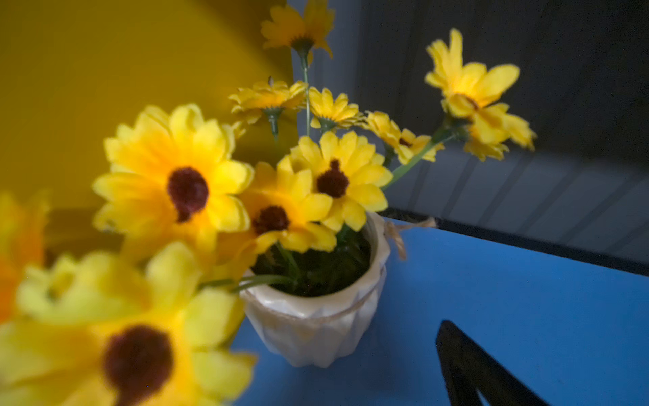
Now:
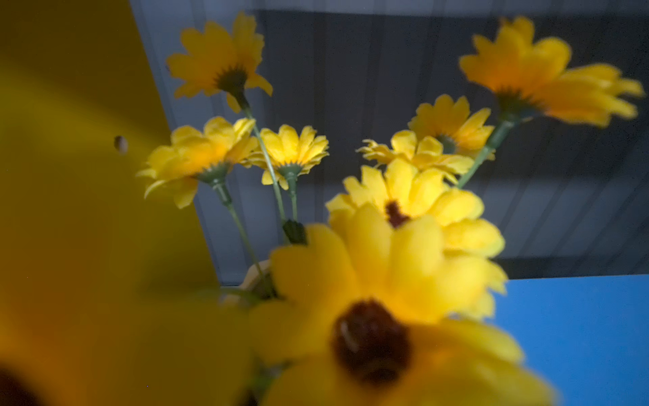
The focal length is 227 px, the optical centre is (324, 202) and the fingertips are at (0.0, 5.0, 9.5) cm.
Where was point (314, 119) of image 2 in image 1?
[397, 92]
